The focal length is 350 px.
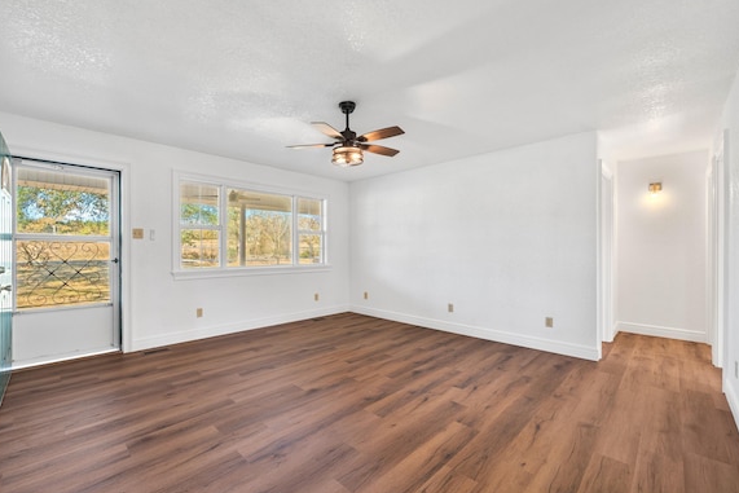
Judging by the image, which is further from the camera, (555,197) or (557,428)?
(555,197)

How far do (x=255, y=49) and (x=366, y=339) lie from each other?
11.6 ft

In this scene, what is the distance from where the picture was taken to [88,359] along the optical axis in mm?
3594

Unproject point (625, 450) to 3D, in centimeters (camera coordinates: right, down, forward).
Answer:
(154, 123, 218)

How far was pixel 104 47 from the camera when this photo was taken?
2070 mm

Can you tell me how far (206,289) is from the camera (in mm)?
4548

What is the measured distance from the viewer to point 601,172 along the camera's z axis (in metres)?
3.96

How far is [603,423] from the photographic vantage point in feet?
8.21

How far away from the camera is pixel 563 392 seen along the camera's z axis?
3008 mm

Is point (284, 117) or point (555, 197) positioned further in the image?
point (555, 197)

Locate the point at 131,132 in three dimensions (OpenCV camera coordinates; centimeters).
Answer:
(-263, -126, 367)

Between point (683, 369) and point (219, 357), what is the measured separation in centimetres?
473

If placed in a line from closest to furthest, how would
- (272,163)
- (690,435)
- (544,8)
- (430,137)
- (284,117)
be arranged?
1. (544,8)
2. (690,435)
3. (284,117)
4. (430,137)
5. (272,163)

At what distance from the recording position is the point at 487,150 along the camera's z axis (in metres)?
4.55

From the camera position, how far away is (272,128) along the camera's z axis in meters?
3.57

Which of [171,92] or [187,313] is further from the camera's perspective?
[187,313]

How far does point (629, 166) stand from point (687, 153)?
1.94 ft

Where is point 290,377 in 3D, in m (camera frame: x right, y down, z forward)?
(-0.75, 1.22, 3.23)

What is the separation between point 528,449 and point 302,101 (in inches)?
118

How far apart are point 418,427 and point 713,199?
3.85 metres

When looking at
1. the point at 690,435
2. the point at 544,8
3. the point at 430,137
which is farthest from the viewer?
the point at 430,137

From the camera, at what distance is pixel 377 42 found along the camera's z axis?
6.85ft

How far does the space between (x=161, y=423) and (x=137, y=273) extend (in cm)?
225
